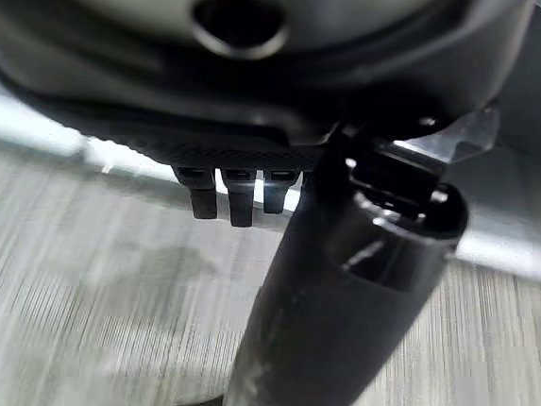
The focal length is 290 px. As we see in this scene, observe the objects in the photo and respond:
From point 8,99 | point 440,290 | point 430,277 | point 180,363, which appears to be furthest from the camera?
point 440,290

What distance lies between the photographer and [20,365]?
39.9 cm

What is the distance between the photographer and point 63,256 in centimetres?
46.7

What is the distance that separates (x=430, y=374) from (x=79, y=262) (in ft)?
2.433

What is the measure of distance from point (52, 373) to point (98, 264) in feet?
0.543

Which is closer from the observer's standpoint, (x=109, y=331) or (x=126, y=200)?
(x=109, y=331)

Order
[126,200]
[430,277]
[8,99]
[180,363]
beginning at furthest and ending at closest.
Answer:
[126,200]
[180,363]
[8,99]
[430,277]

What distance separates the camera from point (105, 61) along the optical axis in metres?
0.049

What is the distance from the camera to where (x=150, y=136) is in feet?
0.204

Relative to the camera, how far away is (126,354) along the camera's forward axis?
44.0 centimetres

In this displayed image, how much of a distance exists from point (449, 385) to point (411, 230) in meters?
0.790

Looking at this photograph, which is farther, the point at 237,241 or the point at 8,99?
the point at 237,241

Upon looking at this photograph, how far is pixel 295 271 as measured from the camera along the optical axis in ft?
0.245

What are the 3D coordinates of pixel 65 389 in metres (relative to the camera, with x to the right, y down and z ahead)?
(-0.300, 0.273, 0.405)

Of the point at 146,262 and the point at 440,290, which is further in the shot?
the point at 440,290

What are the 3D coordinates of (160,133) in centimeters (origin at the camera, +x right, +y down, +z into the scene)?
(-2.3, -1.4, 6.1)

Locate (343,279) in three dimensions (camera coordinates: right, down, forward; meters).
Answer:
(0.018, 0.018, 0.068)

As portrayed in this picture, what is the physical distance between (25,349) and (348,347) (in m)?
0.533

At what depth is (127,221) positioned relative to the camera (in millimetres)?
521

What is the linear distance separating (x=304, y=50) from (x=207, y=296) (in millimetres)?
506

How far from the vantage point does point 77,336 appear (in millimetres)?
430

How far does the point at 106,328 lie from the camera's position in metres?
0.444
